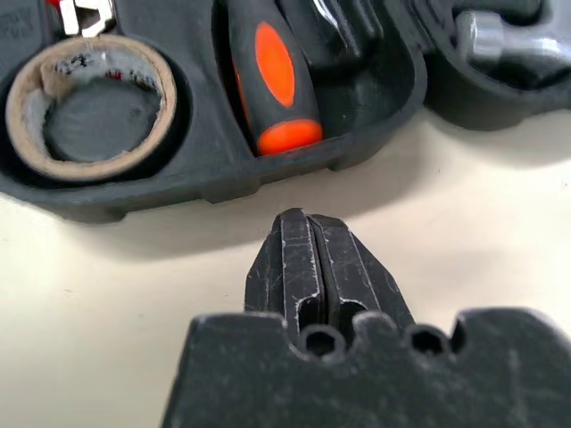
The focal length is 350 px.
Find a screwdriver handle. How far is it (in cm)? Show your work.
Position in the image: (267, 75)
Edge pixels: (237, 80), (306, 64)
Span in pixels = √((306 − 237)² + (80 − 64)²) = 71 px
Physical span ≈ 2.5 cm
Distance from the camera = focal length × physical span ÷ span in pixels = 350 × 2.5 ÷ 71 = 12.3 cm
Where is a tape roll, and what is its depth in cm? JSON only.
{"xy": [90, 106], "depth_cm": 11.6}
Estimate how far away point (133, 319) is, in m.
0.114
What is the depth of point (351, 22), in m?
0.133
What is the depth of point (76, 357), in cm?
11.0
